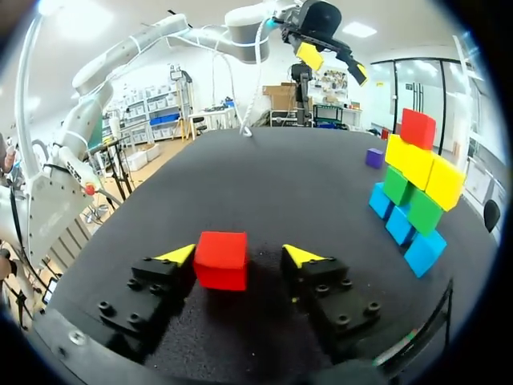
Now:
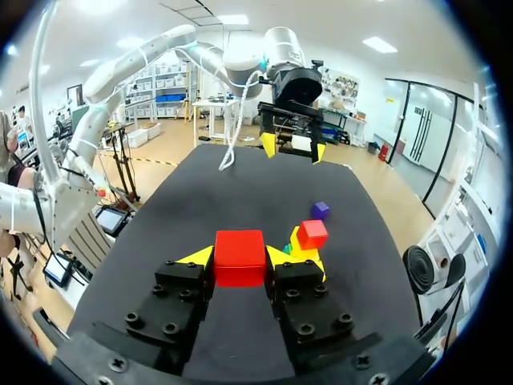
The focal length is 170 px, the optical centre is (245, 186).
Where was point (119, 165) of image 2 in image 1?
[119, 184]
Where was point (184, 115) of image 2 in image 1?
[181, 135]
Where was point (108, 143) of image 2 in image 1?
[108, 170]
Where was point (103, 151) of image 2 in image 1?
[104, 177]
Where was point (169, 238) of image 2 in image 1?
[178, 216]
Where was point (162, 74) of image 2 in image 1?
[153, 96]
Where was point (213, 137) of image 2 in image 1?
hidden
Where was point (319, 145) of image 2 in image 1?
[357, 69]
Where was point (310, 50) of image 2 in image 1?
hidden
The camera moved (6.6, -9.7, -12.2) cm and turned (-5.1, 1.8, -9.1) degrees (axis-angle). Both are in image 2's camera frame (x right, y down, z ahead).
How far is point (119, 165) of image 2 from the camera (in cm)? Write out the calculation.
Match in image 1: (119, 184)
Lens distortion: too large to triangulate
Estimated depth ≈ 124.7 cm
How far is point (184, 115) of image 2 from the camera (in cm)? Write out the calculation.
Match in image 1: (181, 135)
Lens distortion: too large to triangulate
Estimated depth ≈ 386.9 cm
